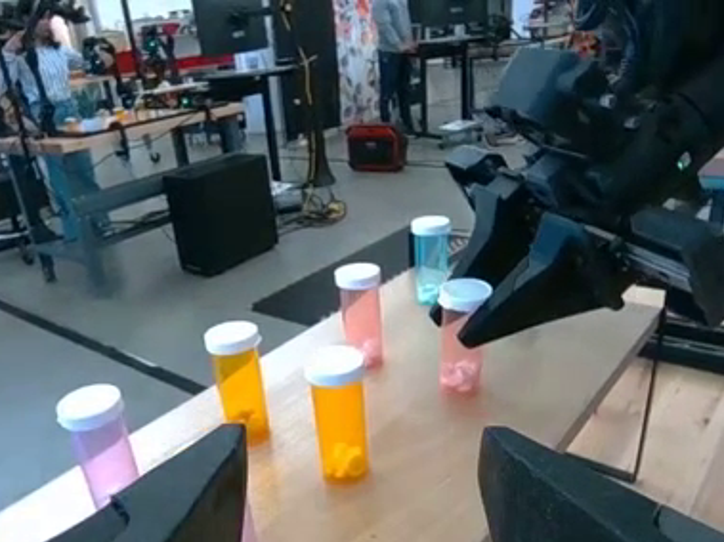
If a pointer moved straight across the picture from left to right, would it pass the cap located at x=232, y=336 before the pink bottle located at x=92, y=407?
No
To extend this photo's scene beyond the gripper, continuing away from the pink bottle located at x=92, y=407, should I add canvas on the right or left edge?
Right
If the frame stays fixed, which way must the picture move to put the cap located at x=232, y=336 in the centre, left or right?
Right
